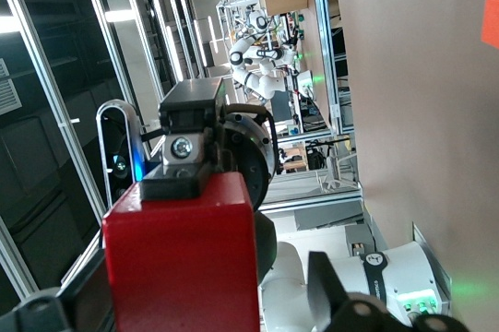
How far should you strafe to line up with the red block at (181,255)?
10 millimeters left
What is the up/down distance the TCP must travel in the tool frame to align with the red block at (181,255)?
18 millimeters up
